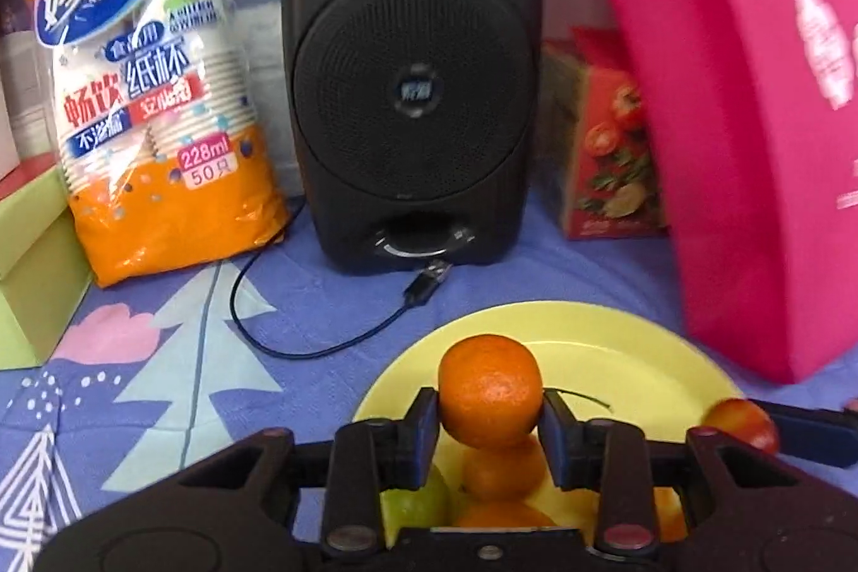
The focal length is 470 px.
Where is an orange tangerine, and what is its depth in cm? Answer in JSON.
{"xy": [491, 398], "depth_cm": 13.4}
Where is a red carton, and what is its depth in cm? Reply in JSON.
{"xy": [610, 148], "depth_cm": 26.9}
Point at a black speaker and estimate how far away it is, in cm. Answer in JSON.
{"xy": [411, 72], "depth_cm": 20.2}
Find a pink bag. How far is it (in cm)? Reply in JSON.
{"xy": [780, 122], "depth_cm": 17.5}
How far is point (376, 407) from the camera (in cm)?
18.8
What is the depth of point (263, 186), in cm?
26.5
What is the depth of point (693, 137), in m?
0.211
